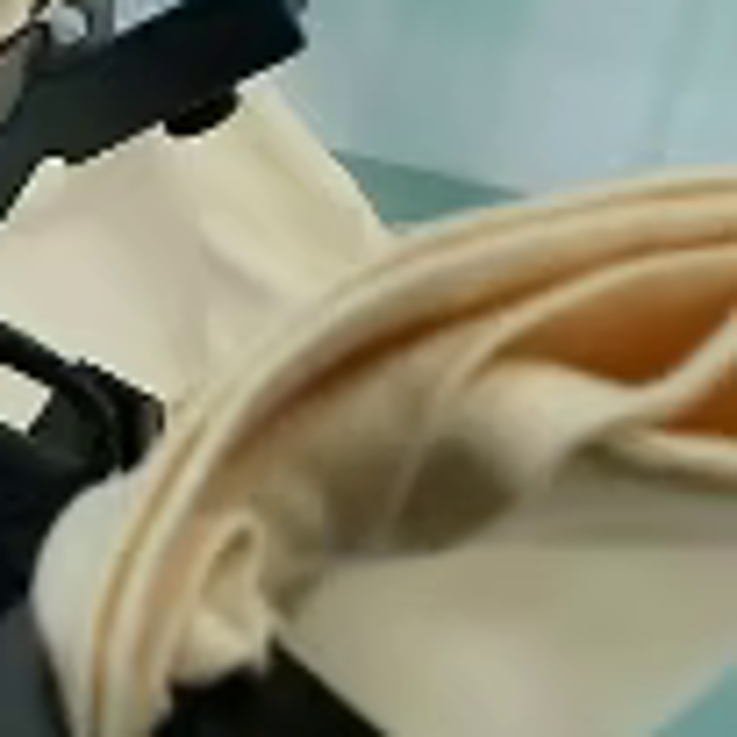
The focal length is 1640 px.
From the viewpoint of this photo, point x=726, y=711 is 45 cm away.
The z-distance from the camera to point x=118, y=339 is 49 cm.
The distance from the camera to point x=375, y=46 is 48 cm.
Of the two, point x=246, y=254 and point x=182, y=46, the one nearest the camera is point x=182, y=46.
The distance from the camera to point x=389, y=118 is 48 cm.
